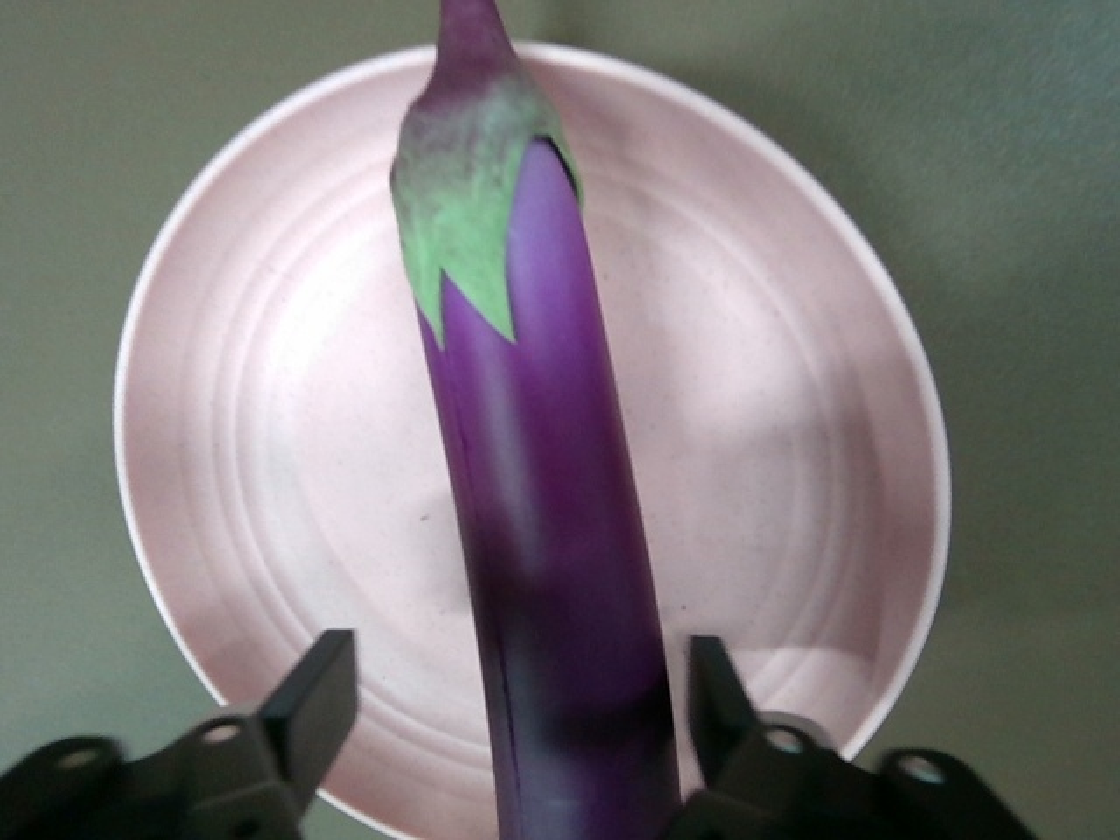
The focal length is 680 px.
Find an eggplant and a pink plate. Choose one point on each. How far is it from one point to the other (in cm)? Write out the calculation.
Eggplant: at (499, 272), depth: about 11.5 cm
Pink plate: at (282, 468), depth: about 18.6 cm
Offset across the image: about 7.6 cm
Depth offset = 18.6 - 11.5 = 7.1 cm
Distance = sqrt(offset across the image^2 + depth offset^2) = sqrt(7.6^2 + 7.1^2) = 10.4 cm
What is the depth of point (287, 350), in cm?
18.0
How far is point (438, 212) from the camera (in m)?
0.11
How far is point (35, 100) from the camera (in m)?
0.19
